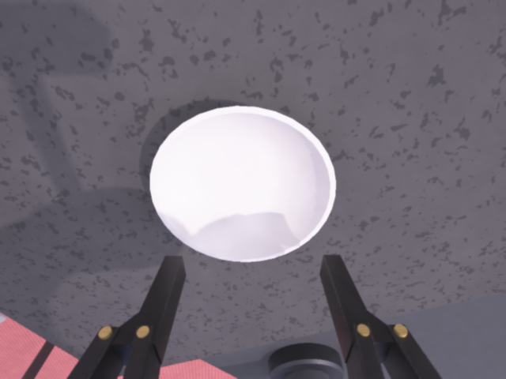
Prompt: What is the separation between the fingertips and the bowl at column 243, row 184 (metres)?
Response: 0.056 m

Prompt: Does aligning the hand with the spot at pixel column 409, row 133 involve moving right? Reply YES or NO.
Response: YES

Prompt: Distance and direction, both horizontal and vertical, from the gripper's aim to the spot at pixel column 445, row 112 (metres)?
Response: 0.115 m to the right; 0.073 m up

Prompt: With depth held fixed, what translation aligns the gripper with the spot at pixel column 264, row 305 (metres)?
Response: 0.012 m to the right; 0.120 m down

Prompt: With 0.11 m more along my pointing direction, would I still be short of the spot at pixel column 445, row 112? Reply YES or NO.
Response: NO

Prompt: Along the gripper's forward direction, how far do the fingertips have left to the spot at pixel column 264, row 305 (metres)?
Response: 0.058 m

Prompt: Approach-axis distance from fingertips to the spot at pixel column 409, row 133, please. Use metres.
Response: 0.052 m

